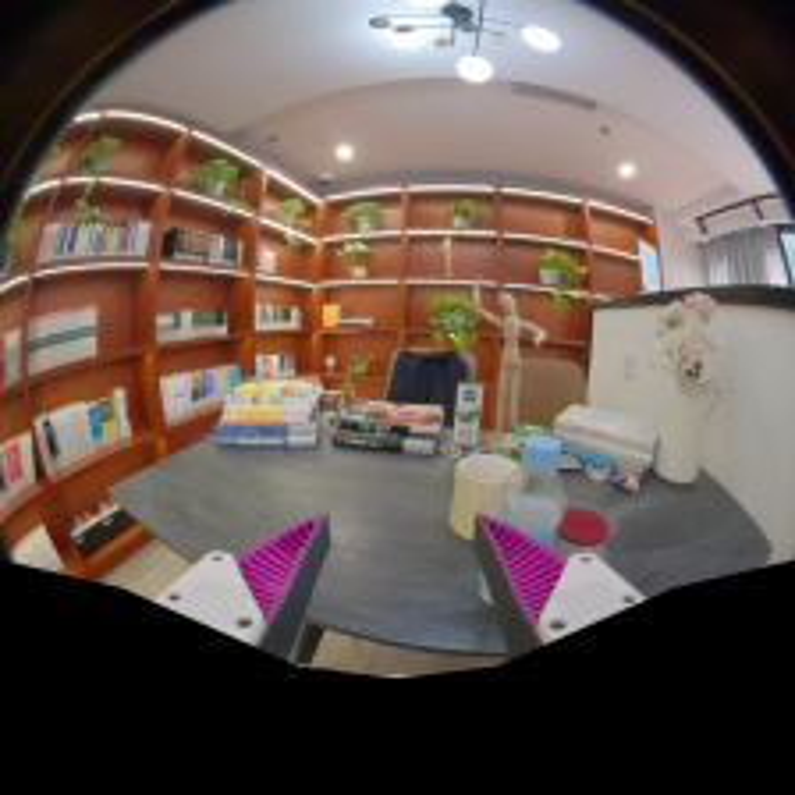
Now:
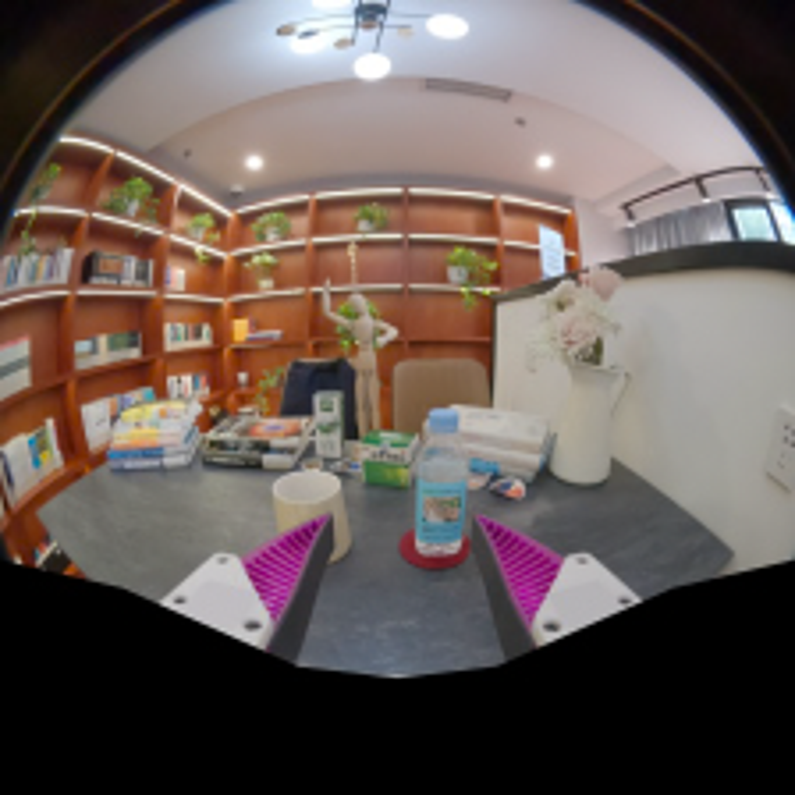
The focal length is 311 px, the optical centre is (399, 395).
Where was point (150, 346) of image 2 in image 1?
[238, 324]
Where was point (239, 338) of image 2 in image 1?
[329, 324]
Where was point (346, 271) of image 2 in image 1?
[440, 265]
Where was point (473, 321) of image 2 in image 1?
[563, 323]
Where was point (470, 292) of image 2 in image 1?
[561, 295]
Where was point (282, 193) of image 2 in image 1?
[372, 184]
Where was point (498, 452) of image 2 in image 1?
[618, 450]
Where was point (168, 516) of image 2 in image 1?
[310, 496]
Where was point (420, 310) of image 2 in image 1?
hidden
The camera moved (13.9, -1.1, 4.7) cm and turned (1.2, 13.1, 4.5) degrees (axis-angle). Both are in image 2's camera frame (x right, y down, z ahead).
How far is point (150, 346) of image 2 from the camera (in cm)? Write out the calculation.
Same point in image 1: (238, 324)
Lens distortion: too large to triangulate
Depth: about 154.8 cm
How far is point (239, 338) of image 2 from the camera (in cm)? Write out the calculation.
Same point in image 1: (329, 324)
Lens distortion: too large to triangulate
Depth: about 247.0 cm
